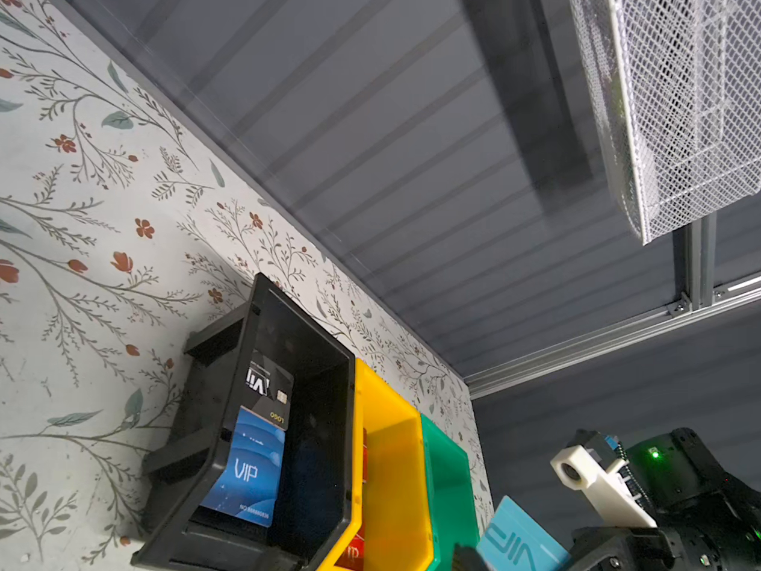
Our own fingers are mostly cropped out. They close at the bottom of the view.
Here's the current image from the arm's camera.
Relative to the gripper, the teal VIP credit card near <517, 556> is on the right.
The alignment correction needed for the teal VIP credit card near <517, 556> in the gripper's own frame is 128mm to the right and 215mm down.
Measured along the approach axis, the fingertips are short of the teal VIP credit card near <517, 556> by 162mm.
